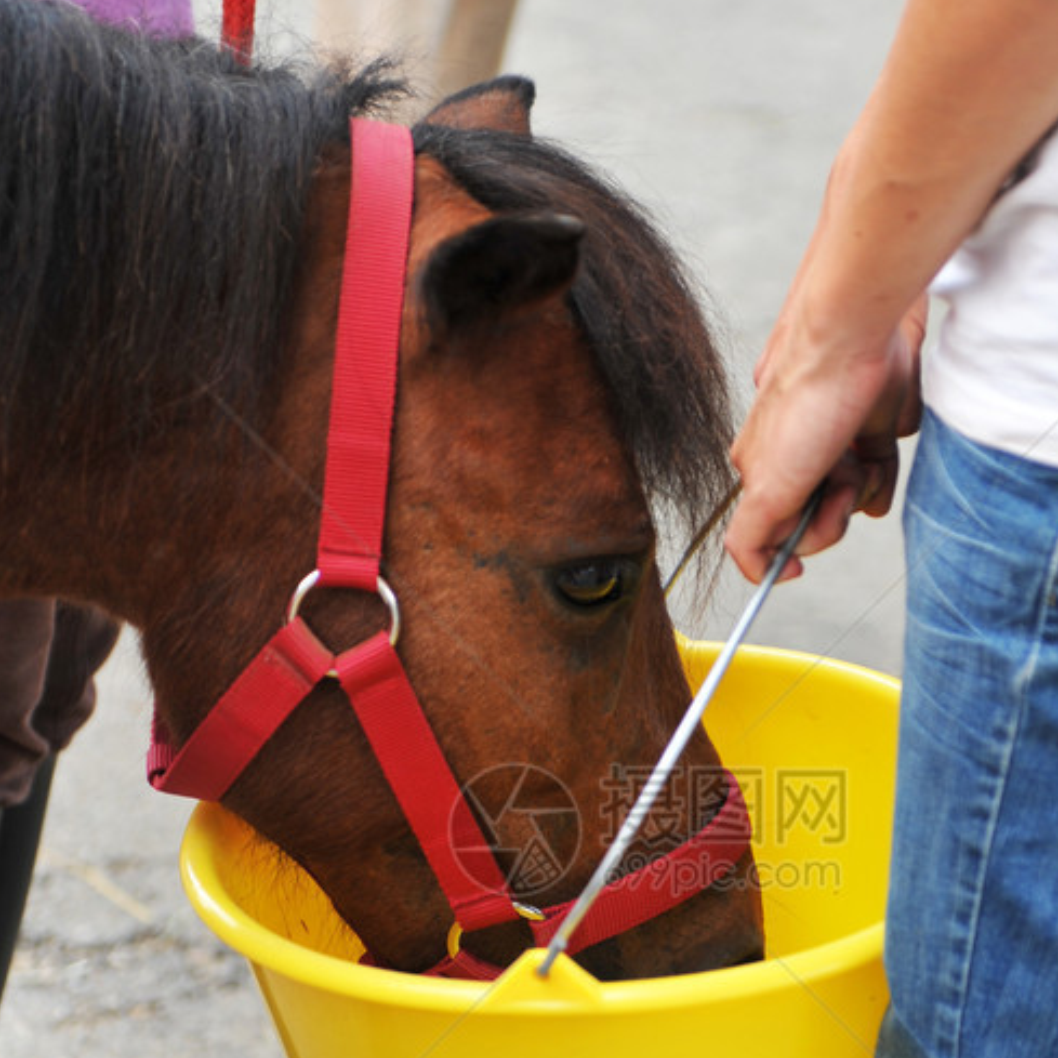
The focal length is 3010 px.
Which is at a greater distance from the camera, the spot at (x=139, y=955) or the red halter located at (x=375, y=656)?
the spot at (x=139, y=955)

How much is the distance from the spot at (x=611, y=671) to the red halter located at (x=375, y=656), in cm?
12.3 centimeters

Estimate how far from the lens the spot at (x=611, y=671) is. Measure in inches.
57.9 inches

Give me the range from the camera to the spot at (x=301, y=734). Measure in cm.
145.8 centimeters

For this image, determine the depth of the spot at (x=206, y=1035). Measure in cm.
224.6 centimeters

